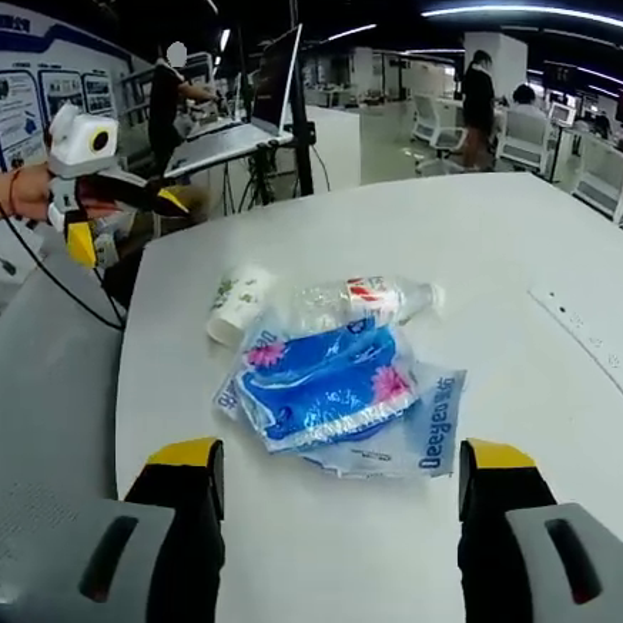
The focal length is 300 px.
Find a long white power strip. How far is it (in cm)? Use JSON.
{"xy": [565, 311], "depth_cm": 34.6}
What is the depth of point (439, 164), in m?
3.002
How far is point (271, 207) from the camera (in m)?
0.620
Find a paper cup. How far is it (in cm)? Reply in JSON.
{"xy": [244, 285], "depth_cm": 32.7}
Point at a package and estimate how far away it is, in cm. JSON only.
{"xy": [415, 446], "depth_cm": 20.3}
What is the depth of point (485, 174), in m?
0.774
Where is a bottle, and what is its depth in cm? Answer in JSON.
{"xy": [324, 307], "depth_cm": 31.2}
